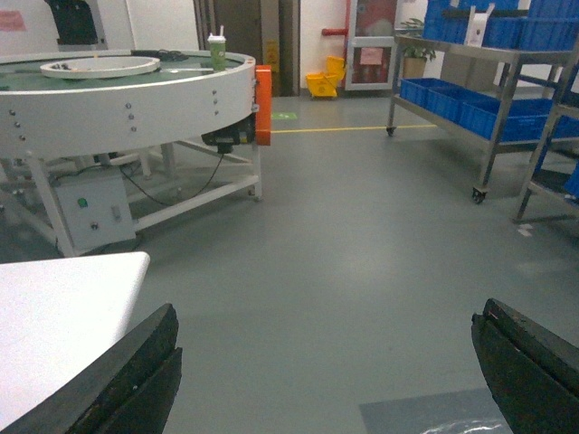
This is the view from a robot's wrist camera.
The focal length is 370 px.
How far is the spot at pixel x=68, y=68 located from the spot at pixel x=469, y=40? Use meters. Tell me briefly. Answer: About 2.49 m, straight-line.
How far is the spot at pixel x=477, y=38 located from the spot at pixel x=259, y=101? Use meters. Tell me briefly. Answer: About 1.56 m, straight-line.
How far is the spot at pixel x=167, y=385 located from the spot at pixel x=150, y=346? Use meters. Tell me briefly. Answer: About 0.02 m, straight-line.
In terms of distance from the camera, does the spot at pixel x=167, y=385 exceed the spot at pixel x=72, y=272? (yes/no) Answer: no
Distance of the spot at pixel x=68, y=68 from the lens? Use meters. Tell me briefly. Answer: 2.05 m, roughly.
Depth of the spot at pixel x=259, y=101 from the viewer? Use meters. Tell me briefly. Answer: Somewhere near 2.02 m.
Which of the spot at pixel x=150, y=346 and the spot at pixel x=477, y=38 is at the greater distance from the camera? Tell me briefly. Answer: The spot at pixel x=477, y=38 is farther.
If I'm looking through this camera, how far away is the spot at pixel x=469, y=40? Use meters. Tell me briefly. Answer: About 2.45 m.
